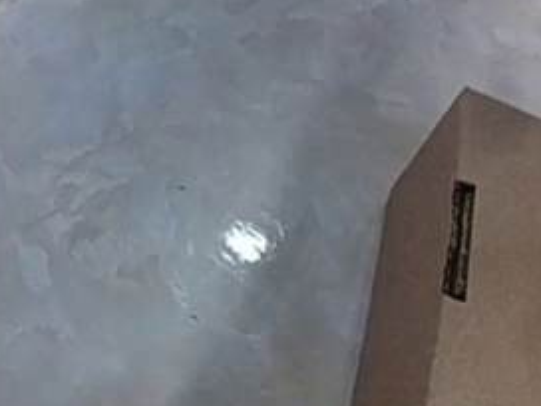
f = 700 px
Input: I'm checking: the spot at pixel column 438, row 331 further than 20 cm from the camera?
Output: nope
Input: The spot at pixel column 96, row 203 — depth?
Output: 18.8 cm
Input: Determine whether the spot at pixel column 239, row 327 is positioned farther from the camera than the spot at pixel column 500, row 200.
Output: yep
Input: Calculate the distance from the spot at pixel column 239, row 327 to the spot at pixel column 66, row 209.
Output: 5.6 cm
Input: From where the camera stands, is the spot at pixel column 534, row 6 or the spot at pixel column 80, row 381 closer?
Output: the spot at pixel column 80, row 381
